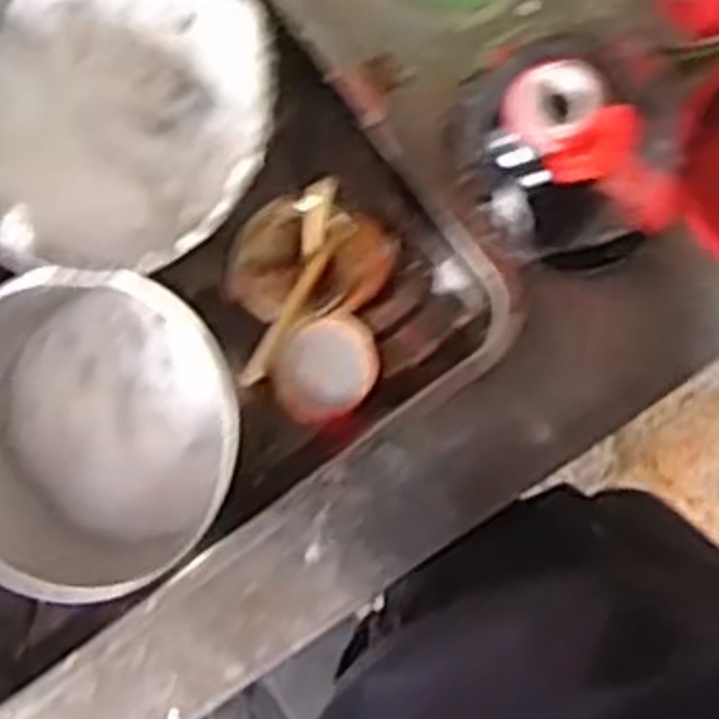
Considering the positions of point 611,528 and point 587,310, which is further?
point 587,310

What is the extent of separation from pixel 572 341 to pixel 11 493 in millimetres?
343

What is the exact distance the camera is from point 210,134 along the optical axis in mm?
769

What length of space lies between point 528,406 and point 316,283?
0.171 m

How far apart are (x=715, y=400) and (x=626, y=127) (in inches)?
42.40

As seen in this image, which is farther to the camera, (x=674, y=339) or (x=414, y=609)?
(x=674, y=339)

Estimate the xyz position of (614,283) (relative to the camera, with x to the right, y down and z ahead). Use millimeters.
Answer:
(154, -46, 759)

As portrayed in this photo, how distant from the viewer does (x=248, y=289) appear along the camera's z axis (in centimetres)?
66.9

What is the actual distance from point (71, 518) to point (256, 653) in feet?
0.459

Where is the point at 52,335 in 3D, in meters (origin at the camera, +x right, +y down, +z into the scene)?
(-0.186, -0.015, 0.786)

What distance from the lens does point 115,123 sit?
0.767 meters

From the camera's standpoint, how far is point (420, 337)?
768 millimetres

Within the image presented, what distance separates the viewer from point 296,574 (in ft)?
2.604

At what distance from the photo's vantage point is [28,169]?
736 mm

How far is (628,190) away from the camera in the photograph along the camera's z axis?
537 millimetres

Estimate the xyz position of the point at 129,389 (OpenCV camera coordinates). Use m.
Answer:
(-0.139, 0.017, 0.783)

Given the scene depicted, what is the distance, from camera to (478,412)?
776 mm

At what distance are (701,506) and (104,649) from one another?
2.924 ft

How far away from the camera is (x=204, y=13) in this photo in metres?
0.757

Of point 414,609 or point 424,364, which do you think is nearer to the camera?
point 414,609

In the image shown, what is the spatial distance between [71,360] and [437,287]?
0.228m
